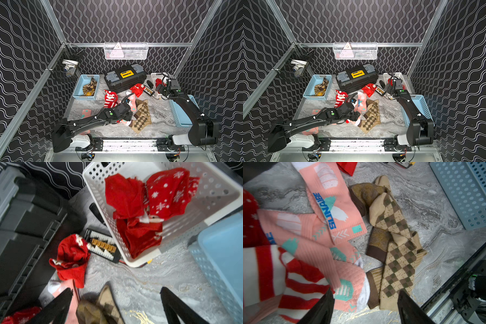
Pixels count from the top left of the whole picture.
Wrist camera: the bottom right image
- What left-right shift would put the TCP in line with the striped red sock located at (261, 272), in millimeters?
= left: 146
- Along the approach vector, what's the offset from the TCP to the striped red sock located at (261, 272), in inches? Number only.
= 1.5
